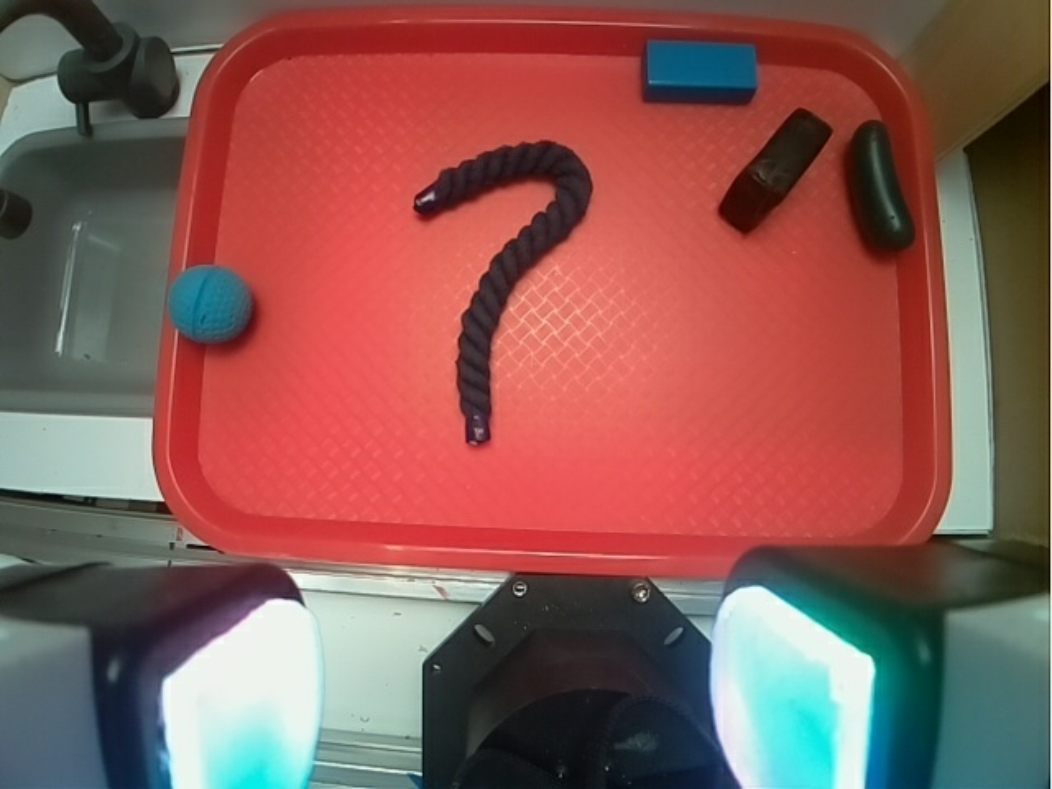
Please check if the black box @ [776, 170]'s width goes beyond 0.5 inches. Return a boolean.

true

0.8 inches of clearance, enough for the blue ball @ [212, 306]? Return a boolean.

false

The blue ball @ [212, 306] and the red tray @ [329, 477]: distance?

Around 4.1 inches, point to point.

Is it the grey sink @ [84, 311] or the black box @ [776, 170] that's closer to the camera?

Should be the black box.

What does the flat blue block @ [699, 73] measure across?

That'd be about 1.3 inches.

